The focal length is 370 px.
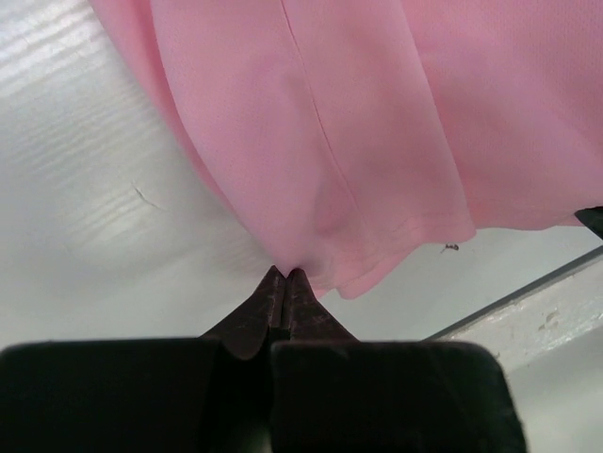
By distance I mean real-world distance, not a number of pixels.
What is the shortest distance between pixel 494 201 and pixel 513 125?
4.0 centimetres

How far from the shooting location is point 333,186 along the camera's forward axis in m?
0.172

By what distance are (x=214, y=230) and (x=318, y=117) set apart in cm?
7.4

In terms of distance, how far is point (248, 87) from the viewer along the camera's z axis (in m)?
0.136

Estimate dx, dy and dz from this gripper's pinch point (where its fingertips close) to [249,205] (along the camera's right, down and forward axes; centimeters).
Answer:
(-1.8, -2.8, 0.8)

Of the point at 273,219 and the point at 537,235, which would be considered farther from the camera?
the point at 537,235

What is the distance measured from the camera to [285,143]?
0.501 feet

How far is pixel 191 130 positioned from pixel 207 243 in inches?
2.52

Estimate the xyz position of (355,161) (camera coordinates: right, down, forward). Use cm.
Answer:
(2.4, -3.2, 17.1)

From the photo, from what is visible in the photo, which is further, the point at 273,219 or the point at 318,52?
the point at 273,219

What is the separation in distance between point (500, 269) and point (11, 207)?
11.11 inches

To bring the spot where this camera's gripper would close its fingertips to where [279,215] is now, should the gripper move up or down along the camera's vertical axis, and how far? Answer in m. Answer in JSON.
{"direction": "up", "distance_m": 0.023}

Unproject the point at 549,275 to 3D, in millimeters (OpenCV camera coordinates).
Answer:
(185, 32, 274)

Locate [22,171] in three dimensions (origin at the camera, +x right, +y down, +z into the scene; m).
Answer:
(-0.113, -0.024, 0.146)

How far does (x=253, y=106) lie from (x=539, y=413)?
42.8cm

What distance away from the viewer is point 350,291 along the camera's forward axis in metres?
0.196

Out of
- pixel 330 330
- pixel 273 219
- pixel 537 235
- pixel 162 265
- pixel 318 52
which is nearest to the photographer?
pixel 330 330

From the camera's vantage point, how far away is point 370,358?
33 mm

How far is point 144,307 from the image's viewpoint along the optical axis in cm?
19.2

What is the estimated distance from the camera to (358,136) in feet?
0.540

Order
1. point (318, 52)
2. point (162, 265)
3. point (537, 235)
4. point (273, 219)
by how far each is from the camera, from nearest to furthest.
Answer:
1. point (318, 52)
2. point (273, 219)
3. point (162, 265)
4. point (537, 235)

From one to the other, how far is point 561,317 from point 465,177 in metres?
0.206

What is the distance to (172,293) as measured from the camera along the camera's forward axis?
19.3cm

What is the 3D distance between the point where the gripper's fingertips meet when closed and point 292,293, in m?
0.041

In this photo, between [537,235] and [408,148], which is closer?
[408,148]

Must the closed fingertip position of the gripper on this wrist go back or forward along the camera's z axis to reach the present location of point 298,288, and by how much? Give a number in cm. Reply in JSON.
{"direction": "back", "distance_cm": 3.7}

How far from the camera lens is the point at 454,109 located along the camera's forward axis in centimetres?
16.0
